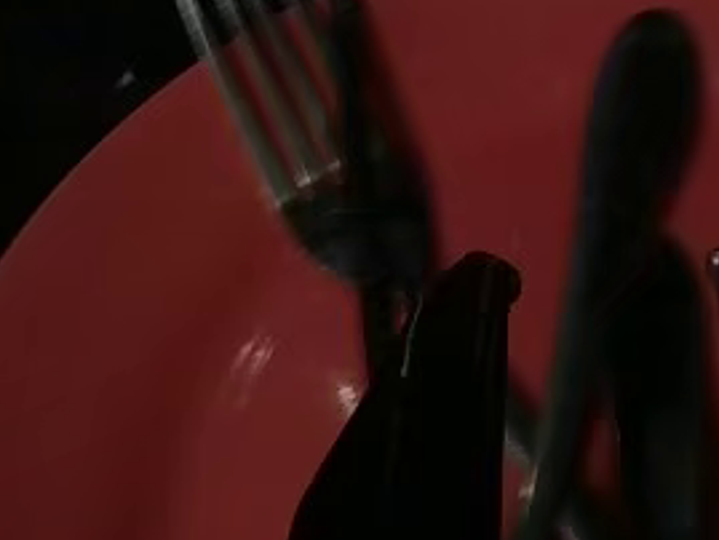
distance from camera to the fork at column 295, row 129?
19.6 cm
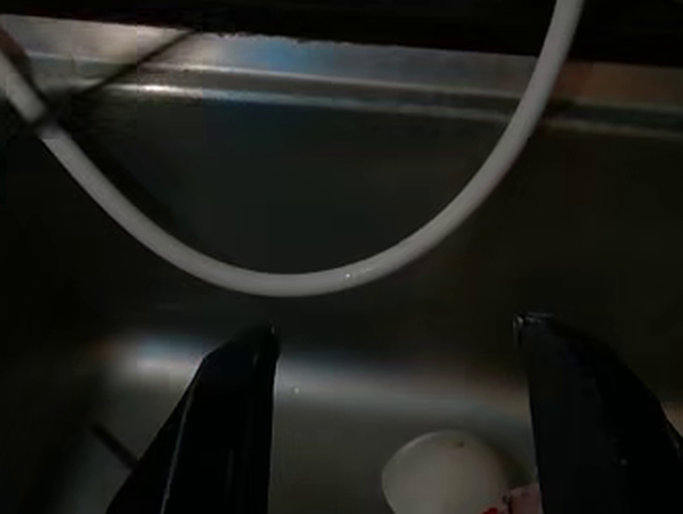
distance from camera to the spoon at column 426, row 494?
40.6 cm
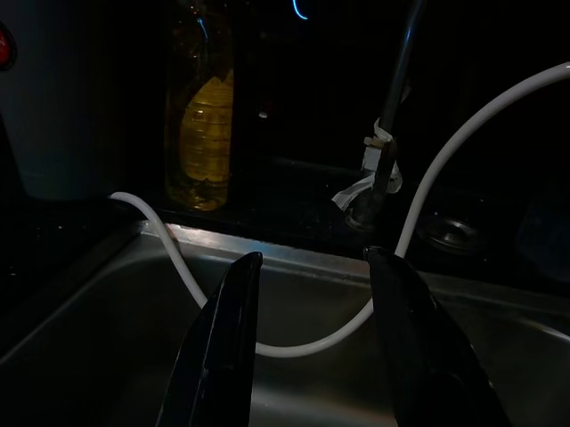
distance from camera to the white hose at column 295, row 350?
37.5 cm
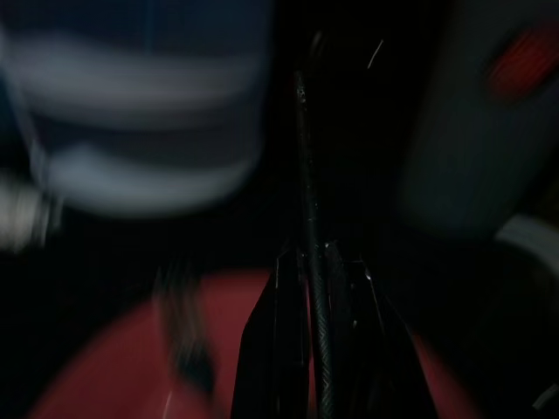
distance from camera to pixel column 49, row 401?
15.3 cm
